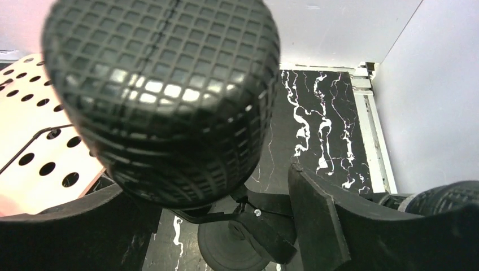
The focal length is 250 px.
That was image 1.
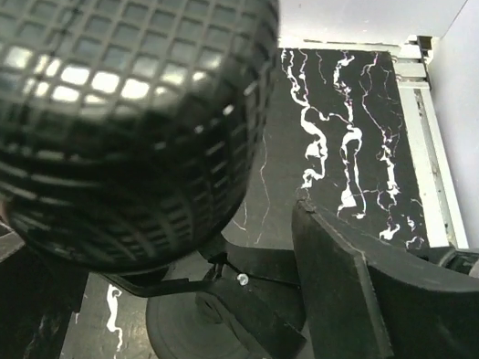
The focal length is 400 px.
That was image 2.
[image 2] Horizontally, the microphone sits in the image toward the left.
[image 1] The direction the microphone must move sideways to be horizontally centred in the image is right.
